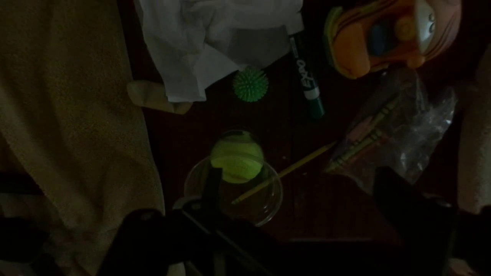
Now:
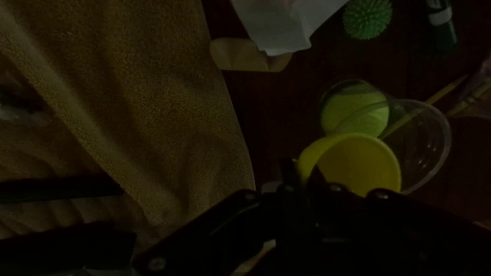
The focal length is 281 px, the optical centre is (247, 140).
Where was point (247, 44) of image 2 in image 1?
[158, 89]
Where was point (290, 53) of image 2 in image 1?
[190, 102]
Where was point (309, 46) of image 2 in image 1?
[205, 99]
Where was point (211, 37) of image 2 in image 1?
[133, 78]
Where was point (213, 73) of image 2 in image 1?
[132, 105]
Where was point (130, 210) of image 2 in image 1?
[49, 211]
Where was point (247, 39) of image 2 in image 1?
[162, 84]
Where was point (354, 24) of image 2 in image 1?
[238, 89]
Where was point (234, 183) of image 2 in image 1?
[146, 200]
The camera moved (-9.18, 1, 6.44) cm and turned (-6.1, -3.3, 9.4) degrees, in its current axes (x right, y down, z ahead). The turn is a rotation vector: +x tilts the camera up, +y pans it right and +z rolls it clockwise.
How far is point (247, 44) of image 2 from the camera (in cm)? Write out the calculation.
Match in image 1: (158, 89)
Lens distortion: small
With the camera's turn undone = (158, 89) rotated by (6.1, 3.3, -9.4) degrees = (164, 73)
Shift in x = 164 - 247 = -83 px
Pixels from centre = 164 - 247 = -83 px
Depth = (focal length × move right - pixels from centre × move ahead) / shift = (281 × (-9.18) - (-83) × 6.44) / (-83) = (-2579.58 - (-534.52)) / (-83) = -2045.06 / (-83) = 24.6 cm
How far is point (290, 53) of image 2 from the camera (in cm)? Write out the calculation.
Match in image 1: (190, 102)
Lens distortion: small
With the camera's turn undone = (190, 102) rotated by (6.1, 3.3, -9.4) degrees = (198, 80)
Shift in x = 198 - 290 = -92 px
Pixels from centre = 198 - 247 = -49 px
Depth = (focal length × move right - pixels from centre × move ahead) / shift = (281 × (-9.18) - (-49) × 6.44) / (-92) = (-2579.58 - (-315.56)) / (-92) = -2264.02 / (-92) = 24.6 cm
